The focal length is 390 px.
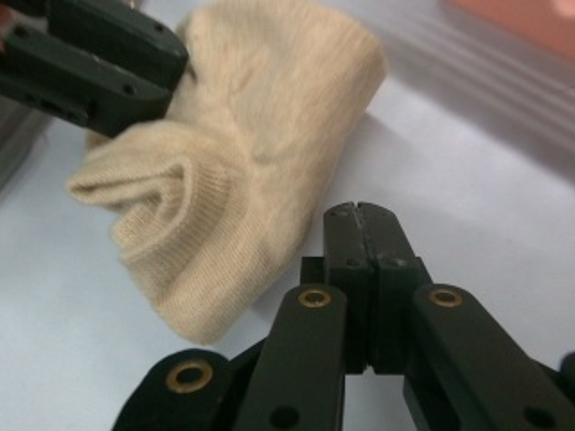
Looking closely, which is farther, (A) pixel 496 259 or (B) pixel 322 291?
(A) pixel 496 259

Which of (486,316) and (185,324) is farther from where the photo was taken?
(185,324)

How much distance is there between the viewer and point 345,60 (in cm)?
7.9

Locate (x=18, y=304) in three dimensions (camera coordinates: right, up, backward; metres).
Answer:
(-0.100, -0.033, -0.156)

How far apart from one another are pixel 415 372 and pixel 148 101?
3.79 inches

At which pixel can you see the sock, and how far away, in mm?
(241, 162), 89 mm

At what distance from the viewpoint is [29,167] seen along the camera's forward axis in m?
0.172

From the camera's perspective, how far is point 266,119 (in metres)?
0.086

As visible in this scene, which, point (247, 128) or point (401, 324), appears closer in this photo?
point (401, 324)

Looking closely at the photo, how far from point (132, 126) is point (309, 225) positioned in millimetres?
65

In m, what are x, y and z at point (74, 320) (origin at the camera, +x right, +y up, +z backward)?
(-0.074, -0.037, -0.144)

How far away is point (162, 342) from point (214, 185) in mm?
69

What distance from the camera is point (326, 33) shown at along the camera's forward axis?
0.261 ft

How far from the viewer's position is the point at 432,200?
4.30 inches

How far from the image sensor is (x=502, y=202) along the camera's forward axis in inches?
4.02

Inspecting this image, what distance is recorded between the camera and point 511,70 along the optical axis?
11.0 centimetres

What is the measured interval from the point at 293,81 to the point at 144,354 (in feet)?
0.328

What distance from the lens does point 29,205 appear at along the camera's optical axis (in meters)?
0.167
